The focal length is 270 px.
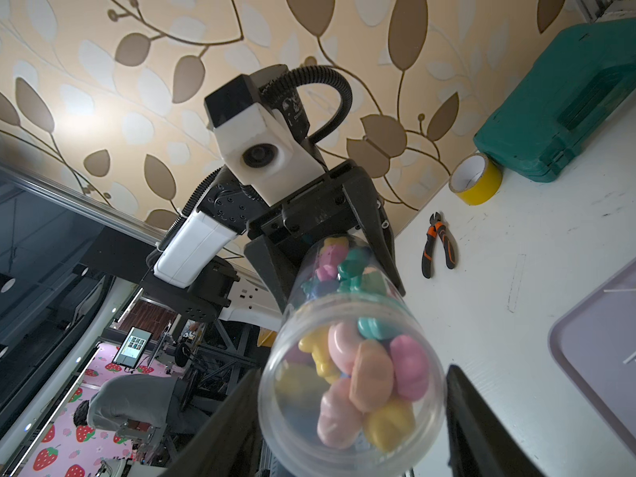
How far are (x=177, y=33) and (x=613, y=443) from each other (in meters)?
0.87

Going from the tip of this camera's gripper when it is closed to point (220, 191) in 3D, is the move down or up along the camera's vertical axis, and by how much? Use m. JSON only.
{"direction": "up", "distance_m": 0.098}

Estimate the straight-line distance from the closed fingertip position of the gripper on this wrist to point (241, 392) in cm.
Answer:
3.5

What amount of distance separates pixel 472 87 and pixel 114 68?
30.77 inches

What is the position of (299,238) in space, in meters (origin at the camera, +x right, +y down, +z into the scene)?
(-0.012, 0.000, 0.205)

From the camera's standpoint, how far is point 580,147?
0.36m

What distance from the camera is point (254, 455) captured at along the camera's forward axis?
95 mm

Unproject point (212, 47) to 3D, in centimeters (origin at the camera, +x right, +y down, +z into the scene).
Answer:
(-21.6, -36.9, 57.1)

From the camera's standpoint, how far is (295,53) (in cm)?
56.2

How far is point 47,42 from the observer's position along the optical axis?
0.59 metres

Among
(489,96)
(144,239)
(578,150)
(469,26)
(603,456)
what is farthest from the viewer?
(144,239)

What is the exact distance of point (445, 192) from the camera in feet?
1.98

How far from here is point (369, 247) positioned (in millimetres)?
175

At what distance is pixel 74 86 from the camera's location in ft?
2.09

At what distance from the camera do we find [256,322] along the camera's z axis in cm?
50.8

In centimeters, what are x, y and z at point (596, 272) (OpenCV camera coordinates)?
(34.4, 3.9, 29.6)

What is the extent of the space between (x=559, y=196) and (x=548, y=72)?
21.6 centimetres

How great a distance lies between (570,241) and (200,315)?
0.56 meters

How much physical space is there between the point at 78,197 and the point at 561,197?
1098 mm

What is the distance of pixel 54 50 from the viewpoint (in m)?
0.60

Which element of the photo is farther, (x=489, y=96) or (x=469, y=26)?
(x=489, y=96)

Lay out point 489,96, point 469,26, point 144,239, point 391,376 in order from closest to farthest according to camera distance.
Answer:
point 391,376 < point 469,26 < point 489,96 < point 144,239

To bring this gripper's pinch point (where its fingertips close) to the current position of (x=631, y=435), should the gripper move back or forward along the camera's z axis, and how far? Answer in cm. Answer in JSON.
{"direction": "forward", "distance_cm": 13.0}

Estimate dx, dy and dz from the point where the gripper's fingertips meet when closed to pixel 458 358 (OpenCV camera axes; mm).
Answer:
(219, 132, 320)

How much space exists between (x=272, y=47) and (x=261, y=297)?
1.565 feet

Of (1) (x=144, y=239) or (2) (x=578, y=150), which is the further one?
(1) (x=144, y=239)

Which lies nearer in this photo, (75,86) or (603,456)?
(603,456)
